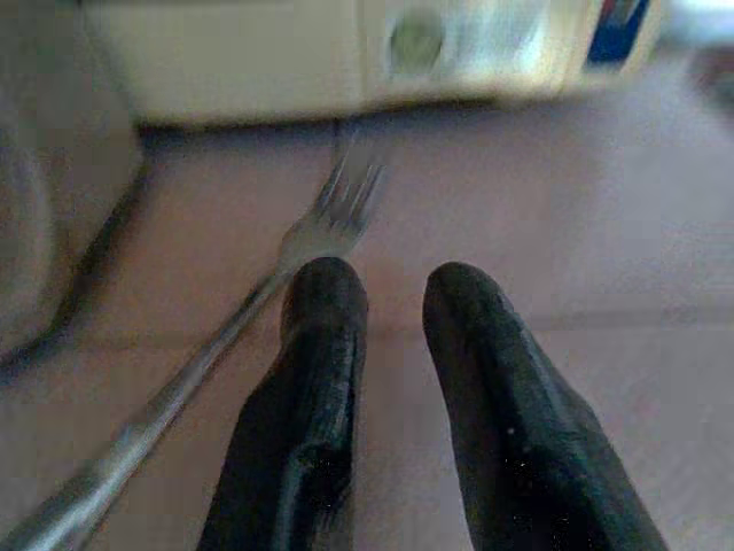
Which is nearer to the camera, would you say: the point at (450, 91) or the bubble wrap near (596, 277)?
I don't see any bubble wrap in this image.
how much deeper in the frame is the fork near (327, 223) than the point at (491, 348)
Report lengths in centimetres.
That's about 9.8cm.
